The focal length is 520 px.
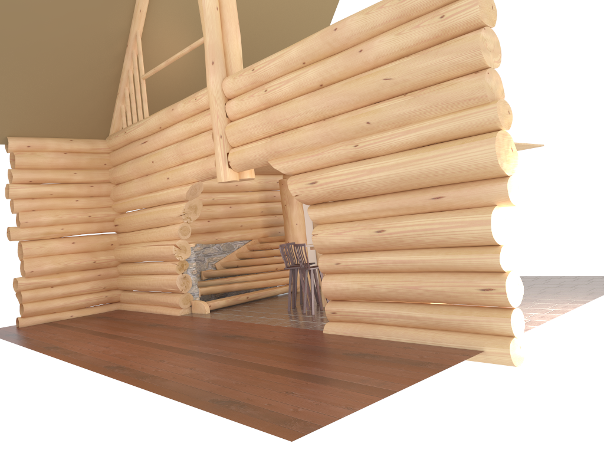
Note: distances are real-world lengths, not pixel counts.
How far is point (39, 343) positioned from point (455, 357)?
750 cm

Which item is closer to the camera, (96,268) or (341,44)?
(341,44)

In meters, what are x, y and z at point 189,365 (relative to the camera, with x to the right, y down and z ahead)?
(-1.43, 1.78, 6.67)

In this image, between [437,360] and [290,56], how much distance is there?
5.05m

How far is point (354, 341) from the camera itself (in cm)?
711

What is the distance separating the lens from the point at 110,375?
6.60 meters

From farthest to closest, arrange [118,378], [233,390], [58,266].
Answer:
[58,266], [118,378], [233,390]

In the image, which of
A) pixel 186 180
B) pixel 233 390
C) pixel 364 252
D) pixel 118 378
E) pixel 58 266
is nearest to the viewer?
pixel 233 390

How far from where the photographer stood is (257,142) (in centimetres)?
894

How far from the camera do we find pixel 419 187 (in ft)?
21.8

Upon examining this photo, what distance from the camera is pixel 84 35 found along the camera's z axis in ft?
38.3

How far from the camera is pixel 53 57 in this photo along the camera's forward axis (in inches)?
456

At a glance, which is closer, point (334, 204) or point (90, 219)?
point (334, 204)

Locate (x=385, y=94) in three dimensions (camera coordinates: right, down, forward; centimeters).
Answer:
(110, -175, 691)

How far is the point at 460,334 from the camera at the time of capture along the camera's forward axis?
20.6 ft

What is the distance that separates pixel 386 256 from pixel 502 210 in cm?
164

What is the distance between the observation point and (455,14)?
19.9ft

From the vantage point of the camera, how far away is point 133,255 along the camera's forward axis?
492 inches

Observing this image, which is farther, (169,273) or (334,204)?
(169,273)

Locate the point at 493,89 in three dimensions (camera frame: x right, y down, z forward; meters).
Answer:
(2.17, -1.55, 5.93)

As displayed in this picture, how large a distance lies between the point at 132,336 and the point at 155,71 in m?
5.94

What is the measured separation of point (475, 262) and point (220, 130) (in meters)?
5.41

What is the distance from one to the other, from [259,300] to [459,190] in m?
7.15
